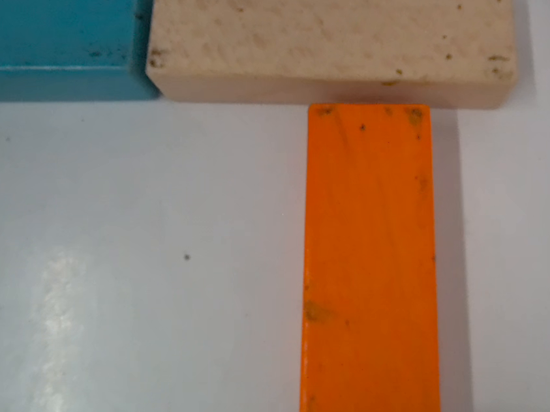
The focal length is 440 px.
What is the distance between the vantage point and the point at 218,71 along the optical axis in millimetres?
108

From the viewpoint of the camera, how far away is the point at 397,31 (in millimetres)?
103

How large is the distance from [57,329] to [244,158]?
0.057 meters

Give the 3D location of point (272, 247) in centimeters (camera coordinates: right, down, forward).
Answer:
(0.0, 1.0, 11.0)

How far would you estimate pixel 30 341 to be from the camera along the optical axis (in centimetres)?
11.4

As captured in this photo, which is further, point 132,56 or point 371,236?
point 132,56

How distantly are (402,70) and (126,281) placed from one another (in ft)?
0.266

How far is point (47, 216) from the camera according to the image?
12.1cm

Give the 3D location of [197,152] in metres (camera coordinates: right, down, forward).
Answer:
(-0.018, -0.013, 0.119)

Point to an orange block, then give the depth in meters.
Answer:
[368,273], 0.091 meters

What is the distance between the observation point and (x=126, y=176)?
0.120m

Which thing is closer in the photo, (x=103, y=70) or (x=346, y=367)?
(x=346, y=367)

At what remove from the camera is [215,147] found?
0.118 m

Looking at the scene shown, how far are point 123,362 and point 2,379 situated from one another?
0.087 feet

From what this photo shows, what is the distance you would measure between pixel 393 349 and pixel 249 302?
0.122 feet

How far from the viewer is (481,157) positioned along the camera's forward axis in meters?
0.106

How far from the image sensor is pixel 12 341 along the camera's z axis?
11.5 centimetres
